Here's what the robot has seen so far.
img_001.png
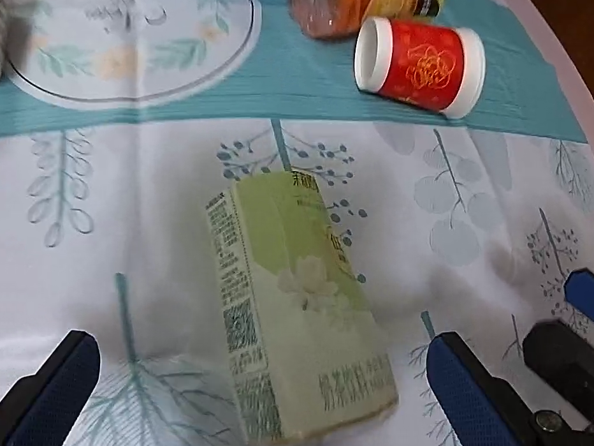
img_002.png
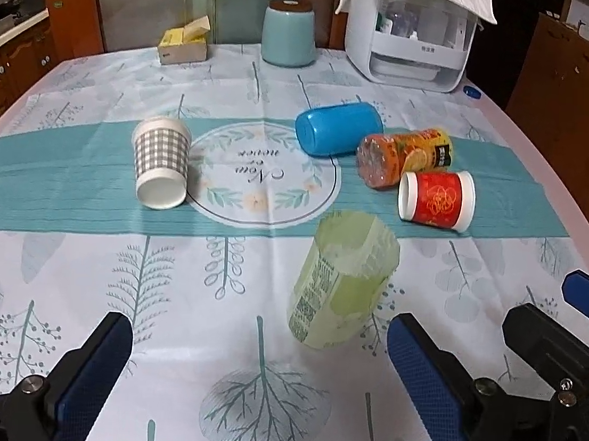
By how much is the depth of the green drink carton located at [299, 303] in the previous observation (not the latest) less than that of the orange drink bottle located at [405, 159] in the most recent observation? 21.2 cm
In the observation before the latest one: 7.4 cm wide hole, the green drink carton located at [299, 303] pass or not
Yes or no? Yes
